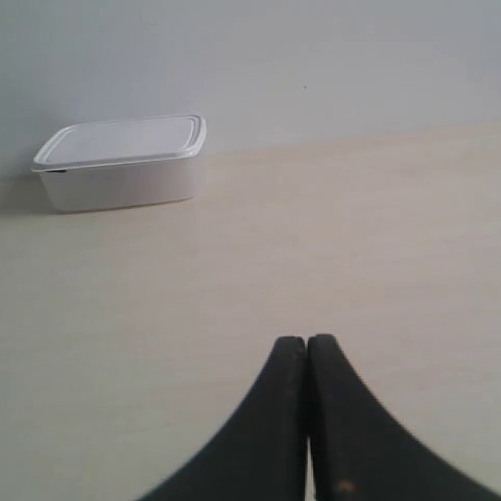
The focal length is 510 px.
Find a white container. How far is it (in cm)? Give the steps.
Position in the image: (121, 162)
Opposite edges: (34, 171), (199, 157)
Span in pixels = √((199 - 34)² + (171 - 157)²) = 166 px
Real span ≈ 17.6 cm
Depth = focal length · real span / span in pixels = 510 · 17.6 / 166 = 54.1 cm
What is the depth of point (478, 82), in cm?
69.1
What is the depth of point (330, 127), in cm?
69.9
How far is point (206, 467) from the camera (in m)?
0.068
